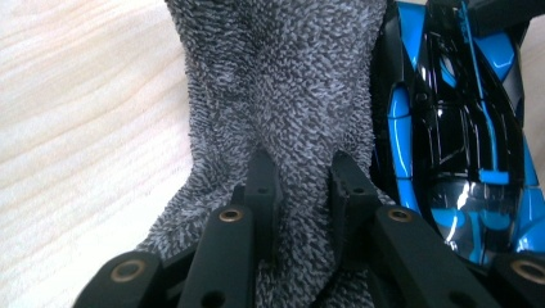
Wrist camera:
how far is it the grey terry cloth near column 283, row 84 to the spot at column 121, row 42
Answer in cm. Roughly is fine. Straight line: 9 centimetres.
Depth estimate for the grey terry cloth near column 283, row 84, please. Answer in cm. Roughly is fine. I'd say 8 centimetres.
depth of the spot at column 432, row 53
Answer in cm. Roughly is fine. The depth is 11 centimetres.
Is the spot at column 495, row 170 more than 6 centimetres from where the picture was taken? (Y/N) Y.
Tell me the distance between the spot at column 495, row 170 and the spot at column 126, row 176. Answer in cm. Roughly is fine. Roughly 14 centimetres.
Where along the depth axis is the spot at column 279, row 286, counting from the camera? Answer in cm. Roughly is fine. Its depth is about 8 centimetres.
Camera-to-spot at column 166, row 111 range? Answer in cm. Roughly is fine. That's 12 centimetres.
